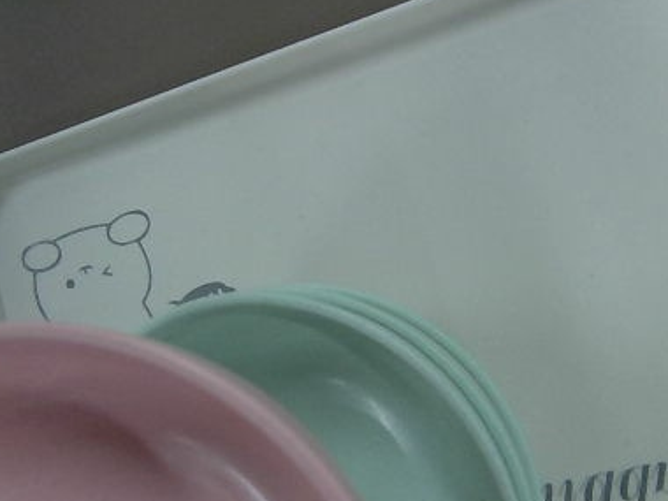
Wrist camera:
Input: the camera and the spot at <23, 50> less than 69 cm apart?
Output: yes
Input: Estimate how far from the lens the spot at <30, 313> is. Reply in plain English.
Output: Relative to the camera, the spot at <30, 313> sits at a depth of 33.8 cm.
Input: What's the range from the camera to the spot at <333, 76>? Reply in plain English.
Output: The distance from the camera to the spot at <333, 76> is 29.6 cm.
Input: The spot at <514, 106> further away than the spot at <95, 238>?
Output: no
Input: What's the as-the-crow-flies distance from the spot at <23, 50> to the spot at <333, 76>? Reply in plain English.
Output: The spot at <23, 50> and the spot at <333, 76> are 13.6 cm apart.
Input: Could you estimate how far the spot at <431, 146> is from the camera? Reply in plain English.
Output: The camera is separated from the spot at <431, 146> by 28.6 cm.
